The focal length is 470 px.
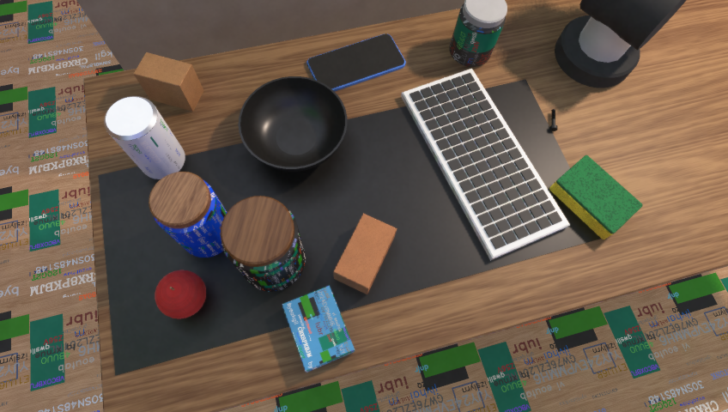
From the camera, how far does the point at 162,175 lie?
2.236 ft

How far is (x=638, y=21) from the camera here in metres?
0.66

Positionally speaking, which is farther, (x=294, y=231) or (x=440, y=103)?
(x=440, y=103)

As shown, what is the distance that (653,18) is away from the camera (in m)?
0.65

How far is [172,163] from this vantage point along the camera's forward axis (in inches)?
26.45

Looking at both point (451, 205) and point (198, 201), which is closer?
point (198, 201)

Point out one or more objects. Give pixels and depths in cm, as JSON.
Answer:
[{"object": "jar", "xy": [189, 213], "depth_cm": 54.0}, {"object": "bowl", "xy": [293, 124], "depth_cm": 73.6}, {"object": "keyboard", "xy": [483, 164], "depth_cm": 70.6}]

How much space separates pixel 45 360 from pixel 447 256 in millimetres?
1173

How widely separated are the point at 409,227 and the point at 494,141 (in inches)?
7.61

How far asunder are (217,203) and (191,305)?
13.1 cm

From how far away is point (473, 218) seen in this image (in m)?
0.68

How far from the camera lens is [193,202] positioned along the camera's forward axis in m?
0.55

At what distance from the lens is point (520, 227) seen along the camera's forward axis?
669 millimetres

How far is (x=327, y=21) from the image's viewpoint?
104.9cm

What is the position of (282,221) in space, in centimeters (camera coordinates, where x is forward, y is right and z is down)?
(53.4, -9.3, 1.8)

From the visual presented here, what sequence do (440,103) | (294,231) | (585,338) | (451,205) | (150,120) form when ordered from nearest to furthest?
(294,231)
(150,120)
(451,205)
(440,103)
(585,338)

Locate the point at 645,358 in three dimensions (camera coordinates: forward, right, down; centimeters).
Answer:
(130.1, 78.2, 42.4)

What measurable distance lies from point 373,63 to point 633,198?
452 millimetres
